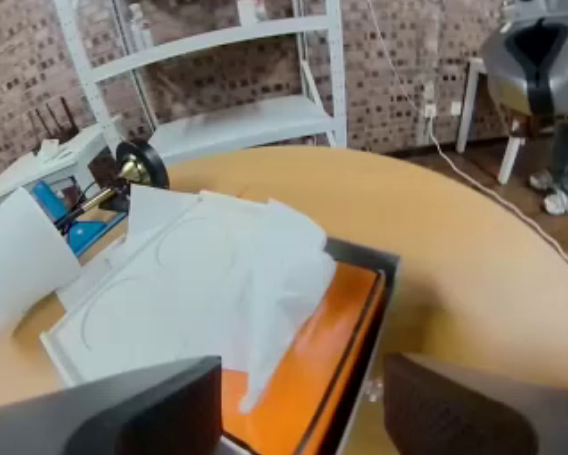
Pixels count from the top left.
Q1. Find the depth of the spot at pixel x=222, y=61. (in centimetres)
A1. 140.5 centimetres

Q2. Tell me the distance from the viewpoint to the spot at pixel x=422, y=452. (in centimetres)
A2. 8.0 centimetres

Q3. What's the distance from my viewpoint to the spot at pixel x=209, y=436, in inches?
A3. 3.8 inches

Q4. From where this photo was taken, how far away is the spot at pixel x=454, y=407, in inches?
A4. 2.6 inches

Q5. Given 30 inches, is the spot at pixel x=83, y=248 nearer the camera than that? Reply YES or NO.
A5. YES

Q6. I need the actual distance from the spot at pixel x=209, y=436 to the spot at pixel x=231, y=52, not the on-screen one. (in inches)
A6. 67.3 inches

